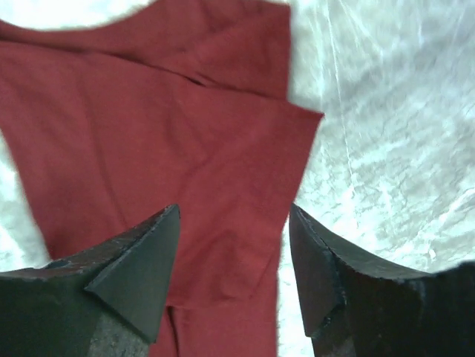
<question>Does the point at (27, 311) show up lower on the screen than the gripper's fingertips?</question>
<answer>yes</answer>
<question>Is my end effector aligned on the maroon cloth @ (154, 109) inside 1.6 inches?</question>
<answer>no</answer>
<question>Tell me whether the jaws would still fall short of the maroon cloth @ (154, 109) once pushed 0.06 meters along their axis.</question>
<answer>yes</answer>
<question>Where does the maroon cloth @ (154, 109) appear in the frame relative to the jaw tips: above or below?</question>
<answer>above</answer>
